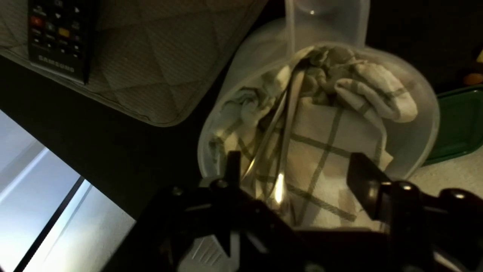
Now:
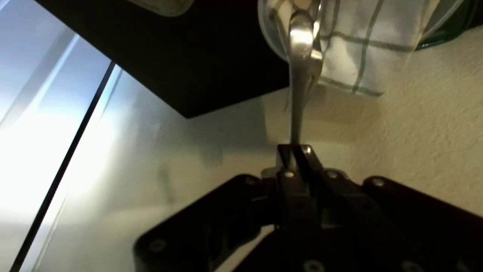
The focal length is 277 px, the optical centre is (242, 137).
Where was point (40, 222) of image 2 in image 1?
out of view
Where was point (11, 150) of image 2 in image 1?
out of view
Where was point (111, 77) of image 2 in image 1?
[78, 193]
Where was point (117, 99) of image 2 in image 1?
[81, 217]
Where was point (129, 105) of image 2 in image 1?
[95, 224]
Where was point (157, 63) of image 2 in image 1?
[140, 180]
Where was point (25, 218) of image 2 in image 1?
out of view
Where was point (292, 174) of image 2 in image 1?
on the gripper
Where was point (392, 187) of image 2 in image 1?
on the gripper
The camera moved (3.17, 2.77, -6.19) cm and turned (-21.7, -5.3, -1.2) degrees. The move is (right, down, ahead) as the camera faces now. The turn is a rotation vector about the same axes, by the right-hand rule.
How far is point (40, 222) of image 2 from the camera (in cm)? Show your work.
In image 1: out of view, so can't triangulate
Depth by eye: about 66.9 cm
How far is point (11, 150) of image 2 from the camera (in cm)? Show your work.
In image 1: out of view, so can't triangulate
Depth by eye: about 70.0 cm
